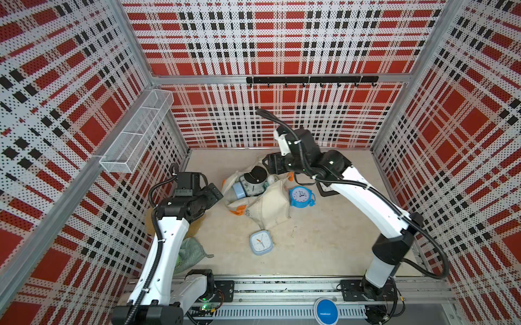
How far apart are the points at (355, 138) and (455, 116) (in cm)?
52.5
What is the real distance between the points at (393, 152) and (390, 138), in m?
0.088
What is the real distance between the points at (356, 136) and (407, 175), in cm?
36.1
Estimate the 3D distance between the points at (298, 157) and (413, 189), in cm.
74.3
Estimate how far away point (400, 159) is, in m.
1.029
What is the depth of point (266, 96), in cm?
100.6
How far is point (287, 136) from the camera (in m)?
0.523
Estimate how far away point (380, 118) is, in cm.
110.9
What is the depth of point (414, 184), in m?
0.933
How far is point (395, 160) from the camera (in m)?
1.066
